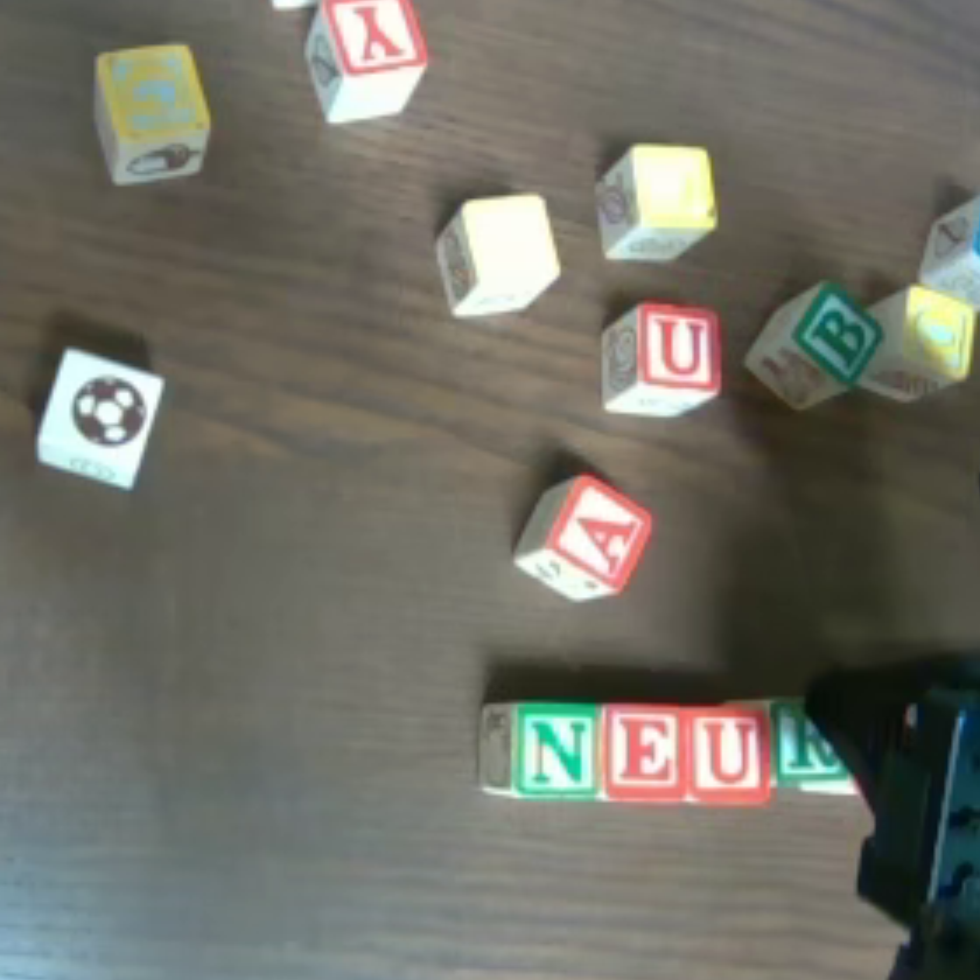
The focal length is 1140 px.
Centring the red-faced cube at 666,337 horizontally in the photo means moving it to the left.
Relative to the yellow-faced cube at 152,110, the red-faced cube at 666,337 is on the right in the image.
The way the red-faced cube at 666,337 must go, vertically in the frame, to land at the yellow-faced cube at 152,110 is up.
